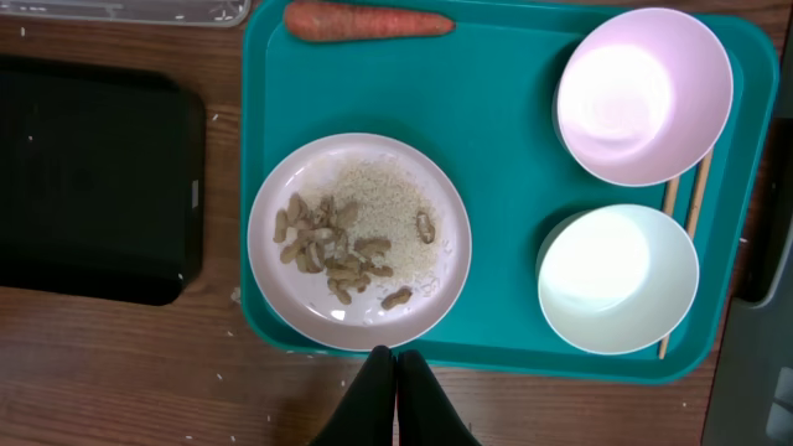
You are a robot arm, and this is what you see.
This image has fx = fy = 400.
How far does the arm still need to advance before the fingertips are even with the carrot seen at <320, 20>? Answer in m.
Looks like 0.259 m.
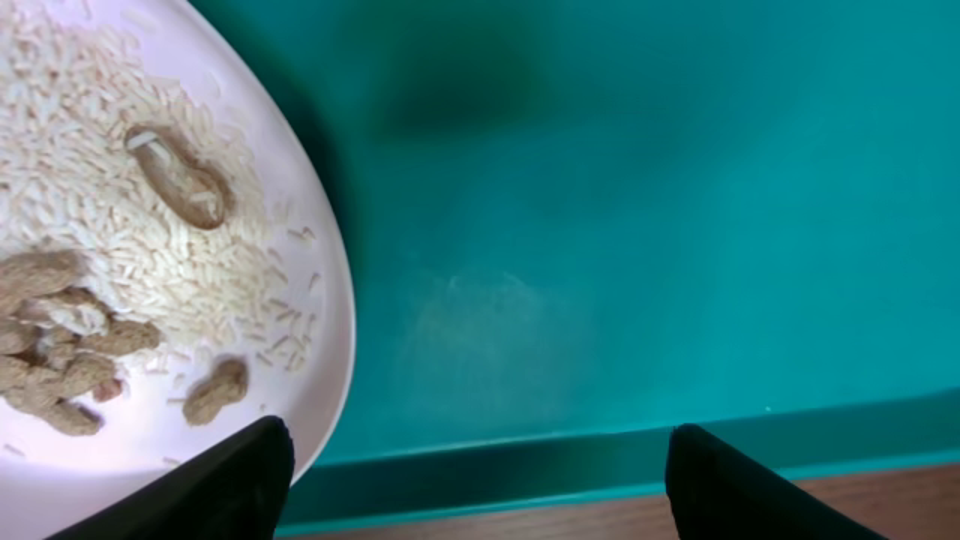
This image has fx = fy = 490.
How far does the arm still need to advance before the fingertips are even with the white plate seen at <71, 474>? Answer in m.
Looks like 0.046 m.
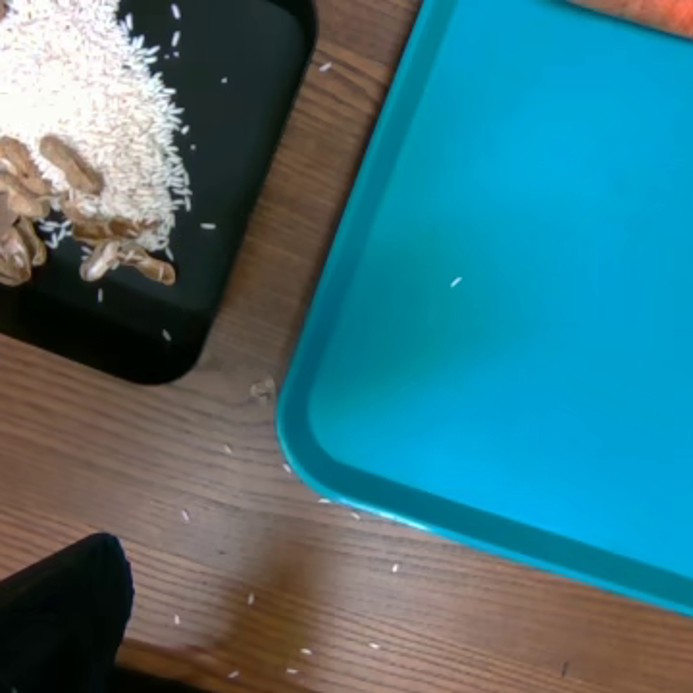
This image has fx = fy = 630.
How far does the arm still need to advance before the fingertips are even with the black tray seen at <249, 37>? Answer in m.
Looks like 0.238 m.
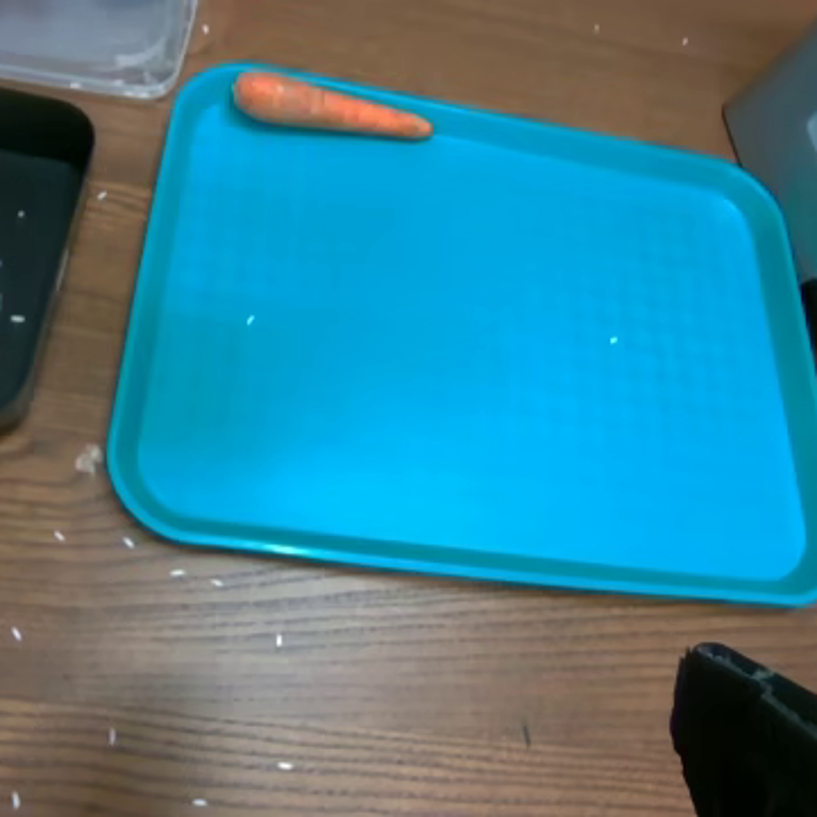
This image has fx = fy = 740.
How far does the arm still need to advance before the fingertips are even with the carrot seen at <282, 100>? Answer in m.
Looks like 0.405 m.
